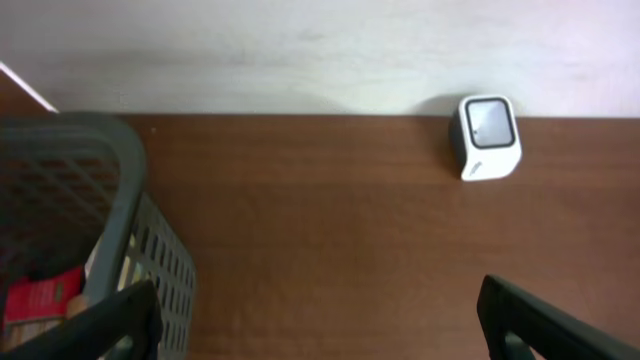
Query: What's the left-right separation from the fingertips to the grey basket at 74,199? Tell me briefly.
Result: Maybe 285 millimeters to the left.
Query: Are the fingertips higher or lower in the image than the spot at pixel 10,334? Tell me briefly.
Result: In the image, the fingertips appear higher than the spot at pixel 10,334.
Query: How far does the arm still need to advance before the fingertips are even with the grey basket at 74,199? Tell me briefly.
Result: Approx. 253 millimeters.
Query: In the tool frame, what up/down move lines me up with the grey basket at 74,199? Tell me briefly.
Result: The gripper should go 111 millimeters down.
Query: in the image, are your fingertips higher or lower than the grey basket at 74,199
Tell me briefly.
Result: In the image, the fingertips appear lower than the grey basket at 74,199.
